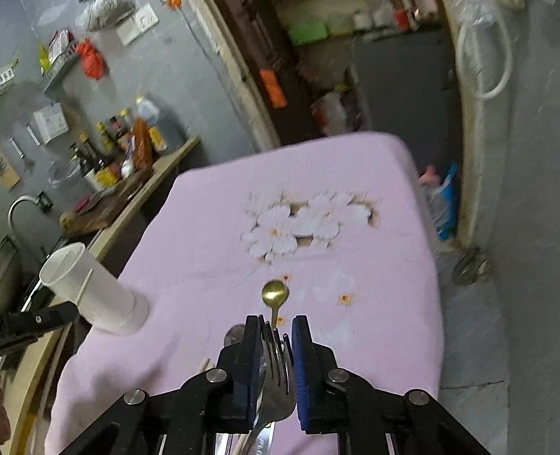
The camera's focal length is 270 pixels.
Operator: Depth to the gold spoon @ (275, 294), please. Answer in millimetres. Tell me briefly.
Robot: Looks like 262 mm.
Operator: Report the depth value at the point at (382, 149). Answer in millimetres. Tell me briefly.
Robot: Depth: 403 mm.
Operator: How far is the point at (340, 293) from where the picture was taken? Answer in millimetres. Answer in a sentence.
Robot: It's about 243 mm away.
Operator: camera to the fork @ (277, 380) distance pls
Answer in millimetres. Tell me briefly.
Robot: Roughly 107 mm.
